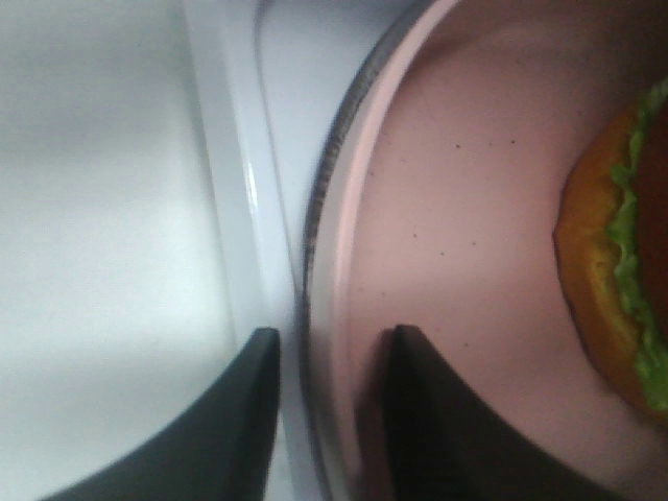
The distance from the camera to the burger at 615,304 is one hundred forty millimetres.
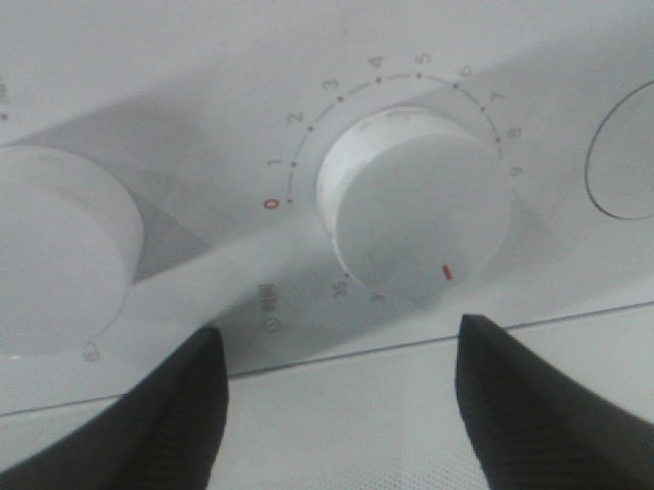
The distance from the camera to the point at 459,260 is one hundred one millimetres.
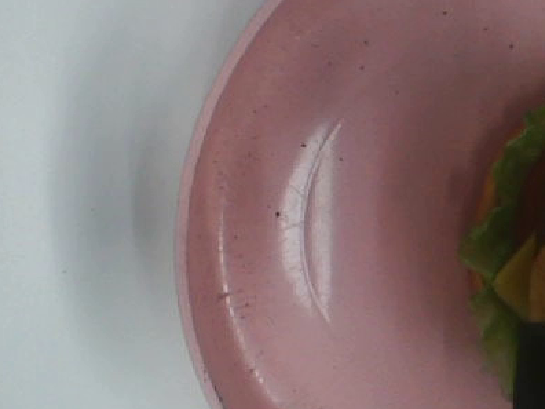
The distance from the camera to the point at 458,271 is two hundred twenty-nine millimetres.
